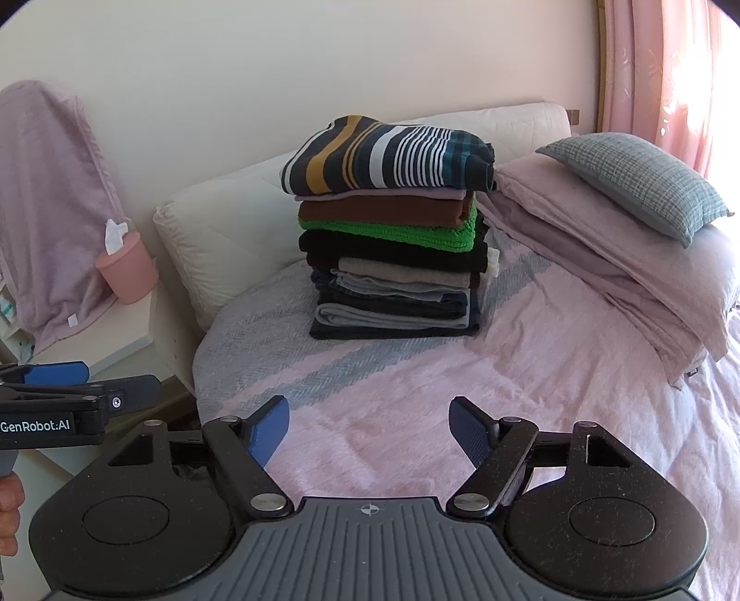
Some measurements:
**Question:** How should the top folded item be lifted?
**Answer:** Gently from both sides, keeping it folded

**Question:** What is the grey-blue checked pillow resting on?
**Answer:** Pink pillows or bedding

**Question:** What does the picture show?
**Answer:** A black gripper faces a bed with a tall stack of folded clothes, pillows and a pink tissue holder on a nearby cabinet.

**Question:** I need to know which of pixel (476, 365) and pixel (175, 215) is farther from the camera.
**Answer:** pixel (175, 215)

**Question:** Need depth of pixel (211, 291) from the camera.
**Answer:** 0.803 m

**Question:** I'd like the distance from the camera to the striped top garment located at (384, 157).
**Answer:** 0.431 m

